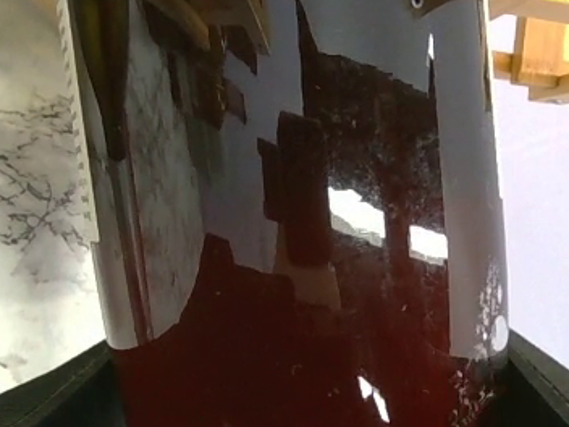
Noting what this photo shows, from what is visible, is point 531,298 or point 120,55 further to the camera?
point 531,298

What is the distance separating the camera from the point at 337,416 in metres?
0.092

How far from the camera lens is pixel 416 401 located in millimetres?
94

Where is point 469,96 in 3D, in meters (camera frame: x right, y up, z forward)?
(0.028, 0.018, 0.094)

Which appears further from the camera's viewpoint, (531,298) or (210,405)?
(531,298)

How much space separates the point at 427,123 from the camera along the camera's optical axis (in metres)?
0.092

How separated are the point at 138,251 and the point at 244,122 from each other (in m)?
0.026

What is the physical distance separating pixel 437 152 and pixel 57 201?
21.0cm

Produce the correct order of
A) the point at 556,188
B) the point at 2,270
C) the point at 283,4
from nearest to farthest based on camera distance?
the point at 283,4
the point at 2,270
the point at 556,188

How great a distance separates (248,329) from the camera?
0.303ft

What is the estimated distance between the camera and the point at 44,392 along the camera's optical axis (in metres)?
0.101

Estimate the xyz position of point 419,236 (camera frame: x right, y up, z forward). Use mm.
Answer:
(20, -3, 92)

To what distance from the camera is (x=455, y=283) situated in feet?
0.311

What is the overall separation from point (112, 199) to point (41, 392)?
0.106 ft

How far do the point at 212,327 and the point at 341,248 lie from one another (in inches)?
0.89

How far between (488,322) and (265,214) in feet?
0.135

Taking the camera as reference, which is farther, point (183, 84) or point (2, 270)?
point (2, 270)

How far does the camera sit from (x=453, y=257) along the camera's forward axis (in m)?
0.094

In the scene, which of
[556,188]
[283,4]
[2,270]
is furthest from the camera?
[556,188]

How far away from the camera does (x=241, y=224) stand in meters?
0.091

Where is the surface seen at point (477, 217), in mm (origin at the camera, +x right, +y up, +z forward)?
(30, -1, 97)

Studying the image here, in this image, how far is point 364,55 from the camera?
0.089m
